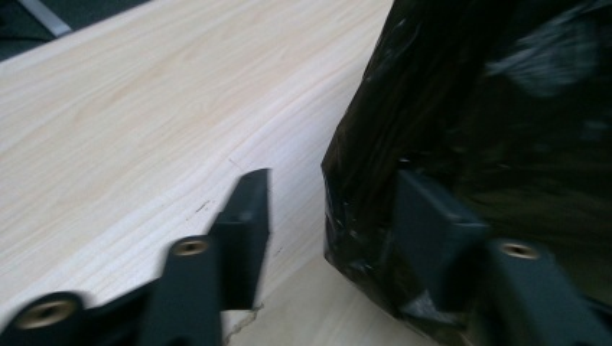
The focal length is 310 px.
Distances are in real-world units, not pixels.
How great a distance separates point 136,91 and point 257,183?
0.251 m

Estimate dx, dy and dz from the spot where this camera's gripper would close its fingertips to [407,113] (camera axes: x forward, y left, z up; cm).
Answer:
(0.3, -2.7, 2.9)

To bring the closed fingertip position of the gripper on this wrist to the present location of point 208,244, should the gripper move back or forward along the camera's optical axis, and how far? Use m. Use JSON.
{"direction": "back", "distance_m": 0.044}

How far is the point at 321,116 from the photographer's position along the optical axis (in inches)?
11.27

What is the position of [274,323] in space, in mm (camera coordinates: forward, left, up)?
(191, 18, -93)

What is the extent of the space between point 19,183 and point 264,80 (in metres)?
0.213

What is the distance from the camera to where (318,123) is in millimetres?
282

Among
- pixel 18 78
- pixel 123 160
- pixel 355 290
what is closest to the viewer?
pixel 355 290

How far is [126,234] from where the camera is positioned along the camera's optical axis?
214mm

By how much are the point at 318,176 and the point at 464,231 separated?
0.604 ft

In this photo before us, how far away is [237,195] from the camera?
0.291 ft

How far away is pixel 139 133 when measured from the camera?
261mm

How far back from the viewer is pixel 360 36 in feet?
1.171

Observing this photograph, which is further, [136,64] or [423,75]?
[136,64]

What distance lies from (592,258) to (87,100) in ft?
1.131

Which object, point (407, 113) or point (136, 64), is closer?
point (407, 113)

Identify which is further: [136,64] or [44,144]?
[136,64]

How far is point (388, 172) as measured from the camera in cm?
11.1

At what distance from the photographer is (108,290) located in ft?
0.637

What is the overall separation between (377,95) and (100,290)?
20.1 centimetres

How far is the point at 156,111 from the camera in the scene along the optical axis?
0.276 m

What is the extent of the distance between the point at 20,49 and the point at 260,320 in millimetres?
1649

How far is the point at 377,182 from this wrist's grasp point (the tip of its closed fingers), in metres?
0.018

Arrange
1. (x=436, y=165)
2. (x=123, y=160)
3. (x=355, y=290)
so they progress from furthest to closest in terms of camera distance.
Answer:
1. (x=123, y=160)
2. (x=355, y=290)
3. (x=436, y=165)

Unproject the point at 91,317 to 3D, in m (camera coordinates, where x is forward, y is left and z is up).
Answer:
(0.057, 0.039, -0.027)

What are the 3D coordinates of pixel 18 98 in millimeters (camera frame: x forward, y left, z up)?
(273, 252, 65)

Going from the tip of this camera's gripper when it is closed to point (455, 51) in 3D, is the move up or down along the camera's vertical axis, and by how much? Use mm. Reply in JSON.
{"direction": "up", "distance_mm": 45}
